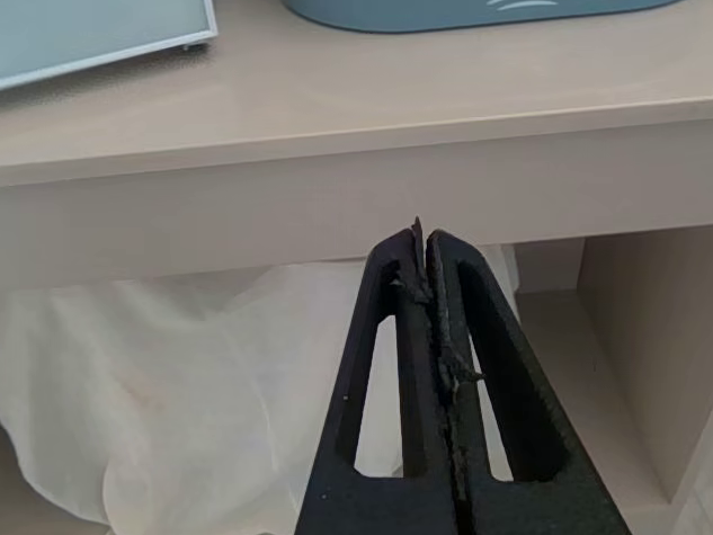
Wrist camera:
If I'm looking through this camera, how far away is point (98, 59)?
The estimated depth of point (98, 59) from the camera is 484 mm.
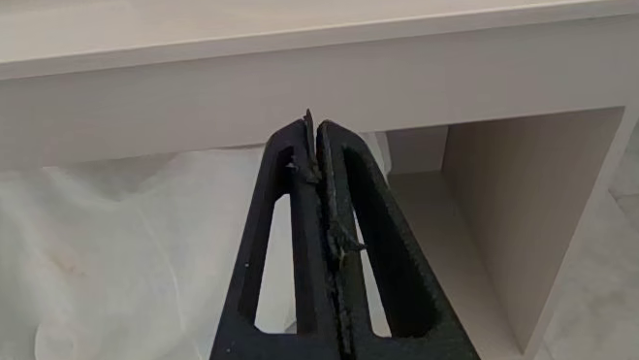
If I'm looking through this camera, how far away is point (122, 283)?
The estimated depth of point (122, 283) from the camera is 691 mm.
